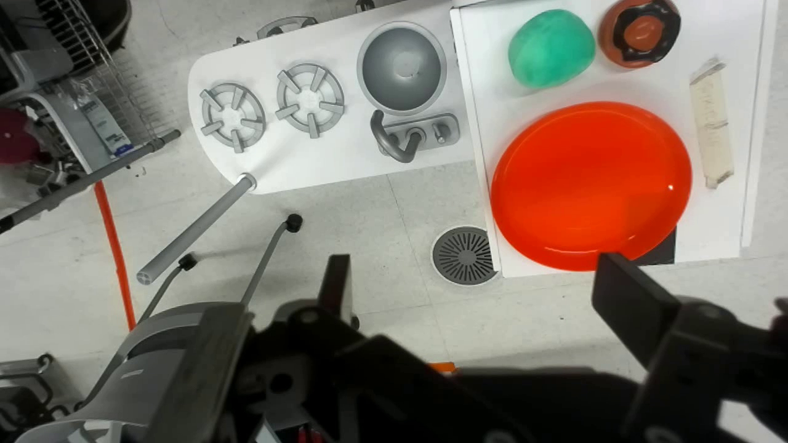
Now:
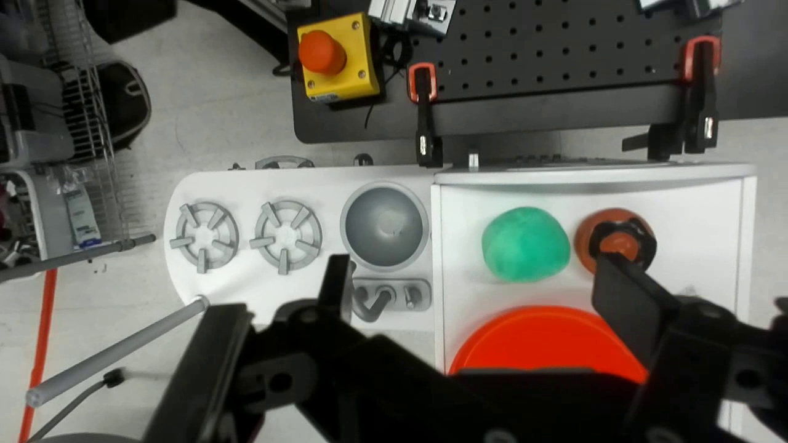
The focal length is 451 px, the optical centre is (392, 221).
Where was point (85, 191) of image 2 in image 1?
[99, 100]
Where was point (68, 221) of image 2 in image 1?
[95, 134]
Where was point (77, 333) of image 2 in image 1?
[142, 233]
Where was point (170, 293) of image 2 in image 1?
[213, 179]
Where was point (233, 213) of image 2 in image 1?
[251, 89]
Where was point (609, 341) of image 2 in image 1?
[636, 126]
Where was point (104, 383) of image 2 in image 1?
[181, 267]
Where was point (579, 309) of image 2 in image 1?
[607, 101]
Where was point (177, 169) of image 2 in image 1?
[178, 58]
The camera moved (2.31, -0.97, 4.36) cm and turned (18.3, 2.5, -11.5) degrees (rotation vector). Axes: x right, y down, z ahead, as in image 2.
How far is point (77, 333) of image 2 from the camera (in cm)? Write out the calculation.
Same point in image 1: (142, 233)
Lens distortion: small
Without the rotation = (142, 233) rotated by (-18.3, -2.5, 11.5) degrees = (92, 327)
Parallax in x = 92 − 77 = 15 px
Pixels from centre = 92 − 392 = -300 px
Depth = (focal length × move right − pixels from centre × move ahead) / parallax = (451 × 2.31 − (-300) × 4.36) / 15 = (1041.81 − (-1308)) / 15 = 2349.81 / 15 = 156.7 cm
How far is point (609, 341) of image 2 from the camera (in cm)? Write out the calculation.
Same point in image 1: (636, 126)
Lens distortion: small
Without the rotation = (636, 126) rotated by (-18.3, -2.5, 11.5) degrees = (611, 319)
Parallax in y = 319 − 341 = -22 px
Pixels from centre = 319 − 221 = 98 px
Depth = (focal length × move down − pixels from centre × move ahead) / parallax = (451 × (-0.97) − 98 × 4.36) / (-22) = (-437.47 − 427.28) / (-22) = -864.75 / (-22) = 39.3 cm
